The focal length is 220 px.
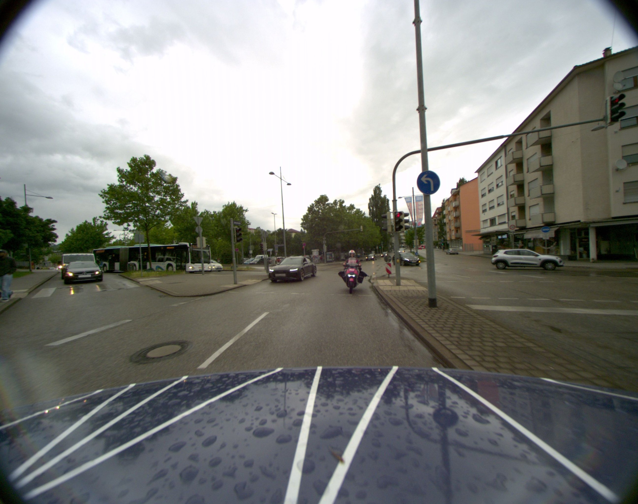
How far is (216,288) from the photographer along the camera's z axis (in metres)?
11.1

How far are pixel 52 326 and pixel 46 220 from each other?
1512 inches

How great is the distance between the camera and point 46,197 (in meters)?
31.0

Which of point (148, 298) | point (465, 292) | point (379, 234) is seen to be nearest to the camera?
point (465, 292)

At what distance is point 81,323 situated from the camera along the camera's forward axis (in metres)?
5.85

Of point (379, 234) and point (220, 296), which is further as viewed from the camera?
point (379, 234)

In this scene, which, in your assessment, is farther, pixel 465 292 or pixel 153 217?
pixel 153 217

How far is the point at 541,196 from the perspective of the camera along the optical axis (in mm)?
23537

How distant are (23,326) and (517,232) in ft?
139

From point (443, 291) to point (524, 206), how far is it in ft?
102

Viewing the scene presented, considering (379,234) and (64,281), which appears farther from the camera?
(379,234)

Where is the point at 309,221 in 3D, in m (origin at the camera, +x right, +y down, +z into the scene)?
(-2.31, -7.15, 48.11)

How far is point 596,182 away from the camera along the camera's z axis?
60.8ft

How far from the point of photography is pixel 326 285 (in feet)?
38.8

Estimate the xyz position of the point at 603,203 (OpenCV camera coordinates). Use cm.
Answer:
(2325, -417, 1837)

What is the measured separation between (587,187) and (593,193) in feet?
2.34

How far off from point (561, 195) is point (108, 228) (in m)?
69.6

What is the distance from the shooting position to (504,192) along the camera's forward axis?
33.8m

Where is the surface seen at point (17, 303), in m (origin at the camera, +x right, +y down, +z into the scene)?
(-11.67, 1.90, 8.65)

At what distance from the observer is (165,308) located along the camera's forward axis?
7.40 m

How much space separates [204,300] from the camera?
8.66 metres

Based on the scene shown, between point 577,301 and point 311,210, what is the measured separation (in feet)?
129

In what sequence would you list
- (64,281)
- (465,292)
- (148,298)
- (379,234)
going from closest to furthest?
(465,292) → (148,298) → (64,281) → (379,234)
